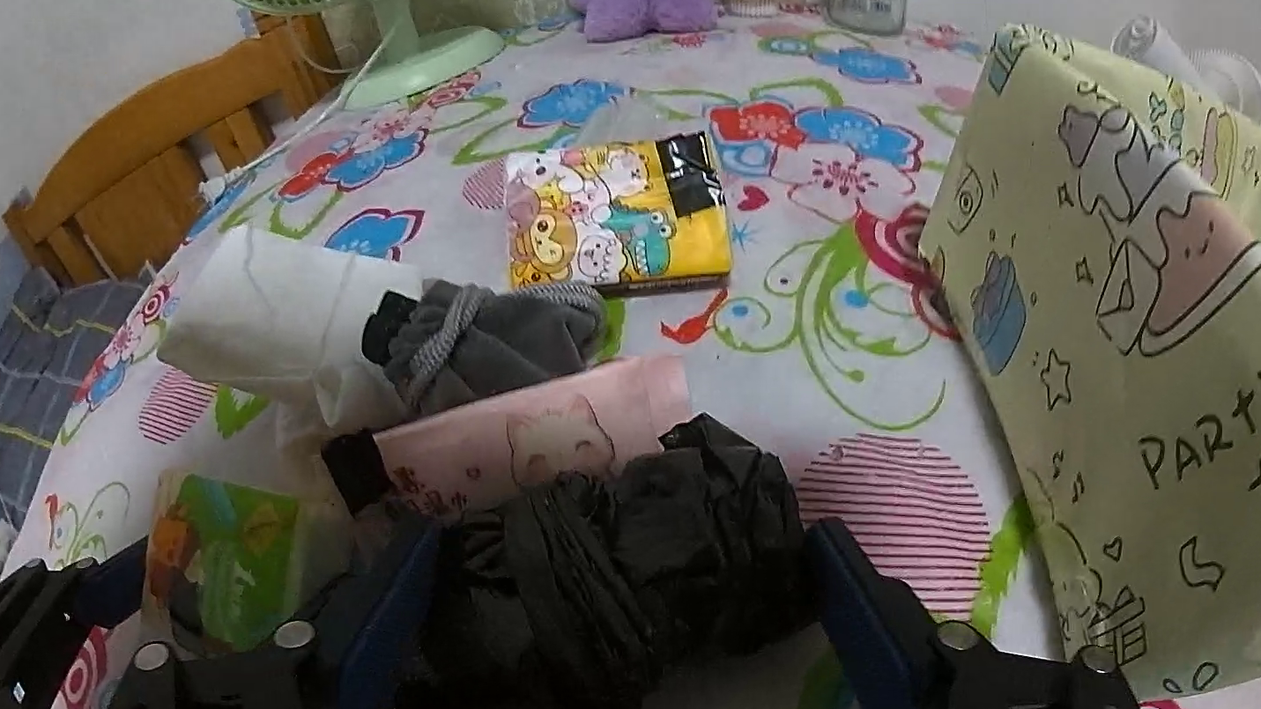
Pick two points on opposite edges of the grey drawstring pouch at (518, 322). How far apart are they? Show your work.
True size ≈ 6.7 cm
Edge pixels: (375, 365), (602, 298)
Size in pixels = √((602 - 375)² + (365 - 298)²) = 237 px
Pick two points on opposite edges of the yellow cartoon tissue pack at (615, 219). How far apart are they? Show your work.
True size ≈ 7.2 cm
Edge pixels: (510, 234), (726, 205)
Size in pixels = √((726 - 510)² + (234 - 205)²) = 218 px
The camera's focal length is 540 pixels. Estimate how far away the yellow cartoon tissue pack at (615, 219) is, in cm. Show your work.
Depth = focal length · true size / size in pixels = 540 · 7.2 / 218 = 17.8 cm
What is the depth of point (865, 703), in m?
0.072
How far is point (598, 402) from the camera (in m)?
0.121
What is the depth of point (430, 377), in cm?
13.1
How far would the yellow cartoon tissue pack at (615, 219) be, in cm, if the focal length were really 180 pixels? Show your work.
Depth = focal length · true size / size in pixels = 180 · 7.2 / 218 = 5.9 cm
